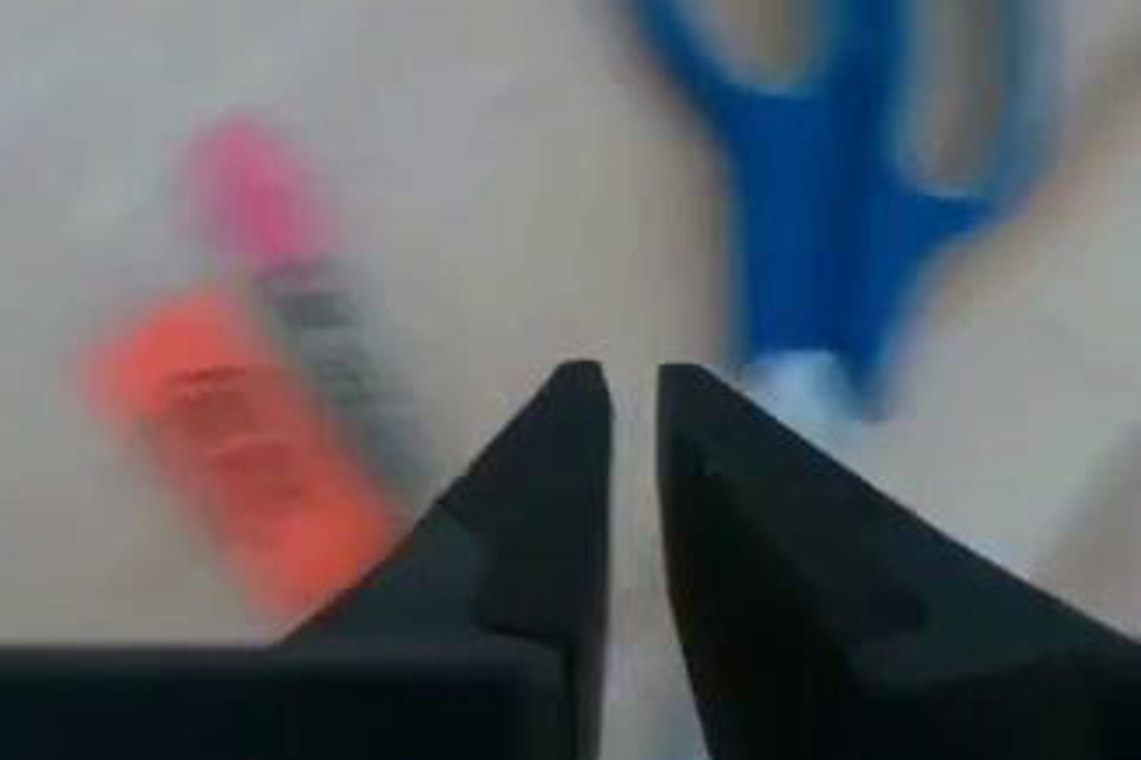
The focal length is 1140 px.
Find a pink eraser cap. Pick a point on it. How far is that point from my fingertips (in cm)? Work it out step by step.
Where the fingertips would meet: at (638, 418), depth: about 11.0 cm
Pink eraser cap: at (257, 197), depth: about 17.1 cm
Ahead = object depth - fingertip depth = 17.1 - 11.0 = 6.1 cm
Right of the fingertips: about -5.2 cm
Down from the fingertips: about -2.2 cm
Straight-line distance = sqrt(ahead^2 + right^2 + down^2) = sqrt(6.1^2 + (-5.2)^2 + (-2.2)^2) = 8.3 cm
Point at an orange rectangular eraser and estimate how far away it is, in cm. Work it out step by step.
Pixel: (194, 383)
Edge pixels: (190, 498), (310, 401)
Size in the image = sqrt((310 - 190)^2 + (498 - 401)^2) = 154 px
Real size: about 2.1 cm
Depth = focal length * real size / size in the image = 1140 * 2.1 / 154 = 15.5 cm
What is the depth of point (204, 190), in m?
0.170
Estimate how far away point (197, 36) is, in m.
0.173
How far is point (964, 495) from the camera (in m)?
0.187
